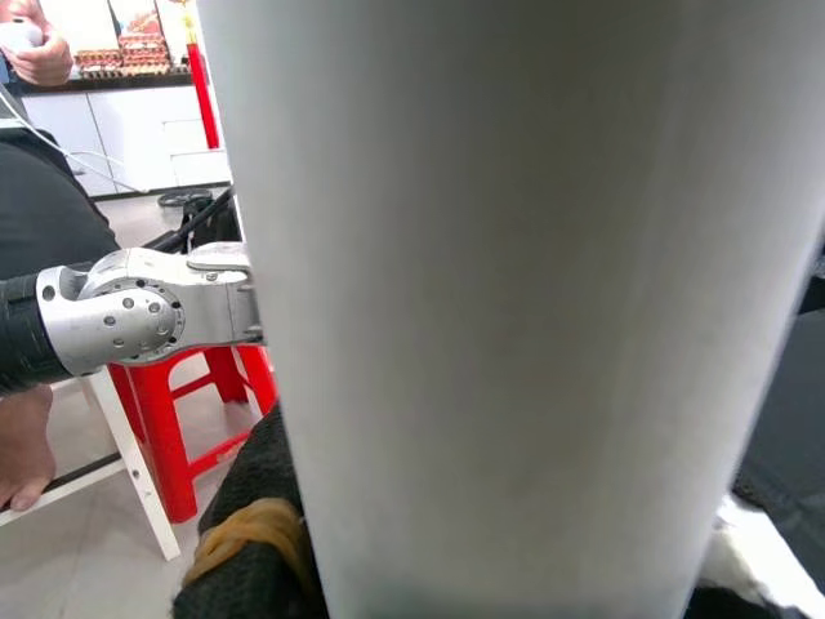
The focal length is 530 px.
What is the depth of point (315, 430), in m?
0.056
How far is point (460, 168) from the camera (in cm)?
4.0
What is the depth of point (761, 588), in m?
0.062
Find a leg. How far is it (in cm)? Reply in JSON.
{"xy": [517, 297], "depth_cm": 4.3}
